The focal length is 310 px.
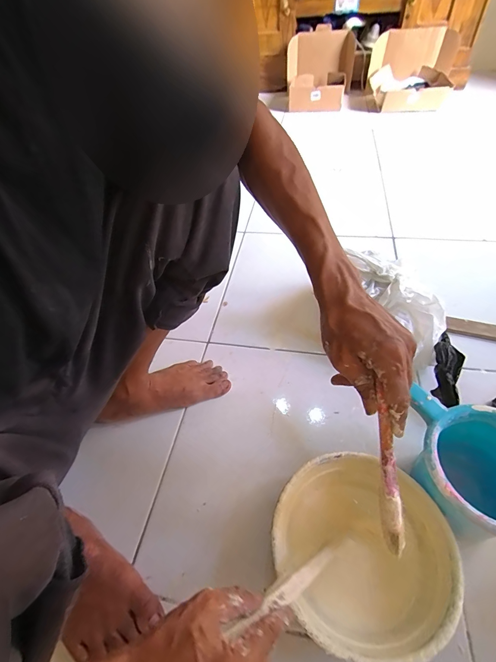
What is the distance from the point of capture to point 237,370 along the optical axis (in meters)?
0.598

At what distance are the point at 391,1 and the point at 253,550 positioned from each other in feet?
6.512

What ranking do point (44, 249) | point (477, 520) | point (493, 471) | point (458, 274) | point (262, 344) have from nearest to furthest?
point (44, 249) < point (477, 520) < point (493, 471) < point (262, 344) < point (458, 274)

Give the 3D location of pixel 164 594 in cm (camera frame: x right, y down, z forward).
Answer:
(-10.3, 32.7, 39.0)

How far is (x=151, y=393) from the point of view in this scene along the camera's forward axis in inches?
20.17

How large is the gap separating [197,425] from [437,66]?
191.3cm

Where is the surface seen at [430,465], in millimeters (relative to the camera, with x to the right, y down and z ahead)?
(207, 153, 357)

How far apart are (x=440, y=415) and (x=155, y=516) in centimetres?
40.3

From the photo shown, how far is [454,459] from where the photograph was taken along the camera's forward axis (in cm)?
46.3

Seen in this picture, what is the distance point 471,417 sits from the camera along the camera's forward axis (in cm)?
39.6

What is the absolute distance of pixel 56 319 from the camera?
0.266 m

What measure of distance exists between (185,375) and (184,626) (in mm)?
363

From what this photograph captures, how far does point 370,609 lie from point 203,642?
224mm

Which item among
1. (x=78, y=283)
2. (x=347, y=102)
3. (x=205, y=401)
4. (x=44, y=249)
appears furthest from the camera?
(x=347, y=102)

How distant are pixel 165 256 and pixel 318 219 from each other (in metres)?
0.163

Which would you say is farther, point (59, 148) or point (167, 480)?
point (167, 480)

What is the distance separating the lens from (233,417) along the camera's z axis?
54.7cm

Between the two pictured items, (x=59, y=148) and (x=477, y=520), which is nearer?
(x=59, y=148)

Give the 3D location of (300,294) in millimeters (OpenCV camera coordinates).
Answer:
(119, -81, 707)

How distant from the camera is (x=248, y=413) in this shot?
54.9 cm

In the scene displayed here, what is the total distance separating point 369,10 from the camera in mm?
1352

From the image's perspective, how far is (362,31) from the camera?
142.5 cm

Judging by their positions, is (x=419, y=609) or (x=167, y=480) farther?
(x=167, y=480)
